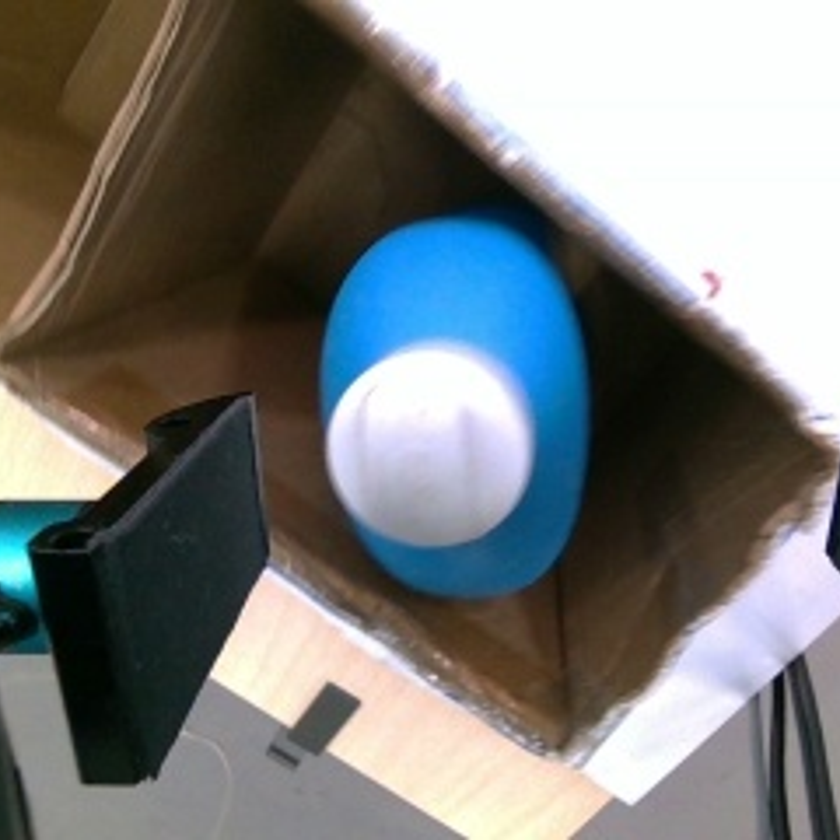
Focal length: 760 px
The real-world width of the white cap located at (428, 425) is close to 0.03 m.
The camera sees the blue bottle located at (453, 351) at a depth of 0.12 m.
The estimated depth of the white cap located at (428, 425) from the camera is 0.12 m.
